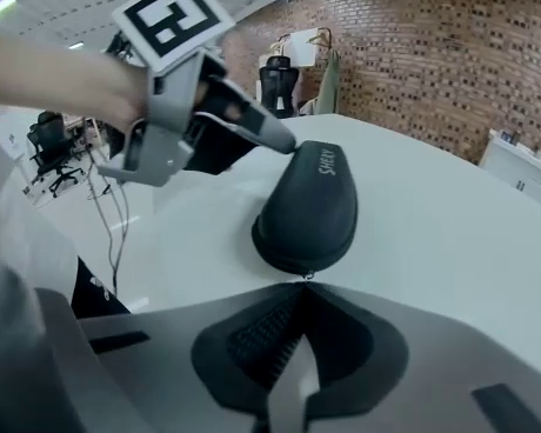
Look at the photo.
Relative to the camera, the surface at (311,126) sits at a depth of 448 millimetres.
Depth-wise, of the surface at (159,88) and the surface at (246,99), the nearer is the surface at (159,88).
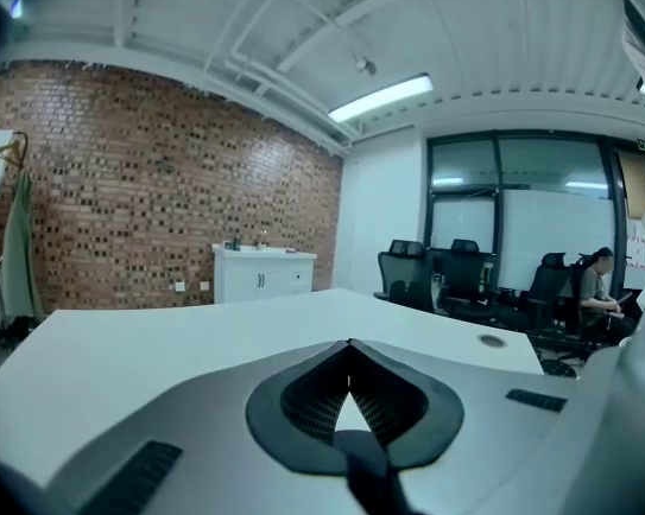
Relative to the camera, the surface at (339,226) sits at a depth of 2801 millimetres.
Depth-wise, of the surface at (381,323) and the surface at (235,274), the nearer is the surface at (381,323).
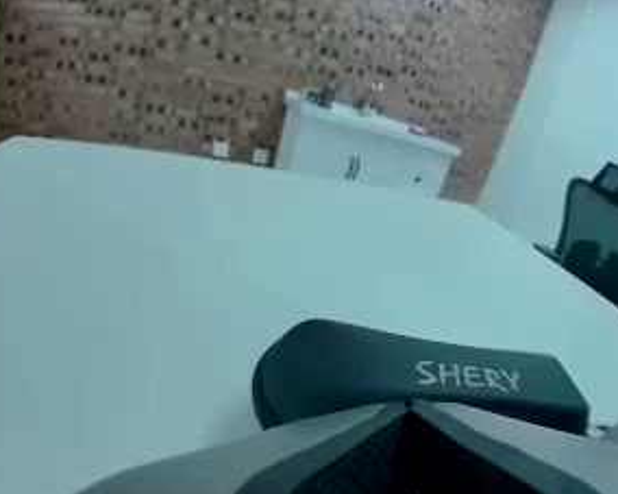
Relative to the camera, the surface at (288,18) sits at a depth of 1655 millimetres.
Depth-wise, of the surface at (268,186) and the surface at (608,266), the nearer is the surface at (268,186).
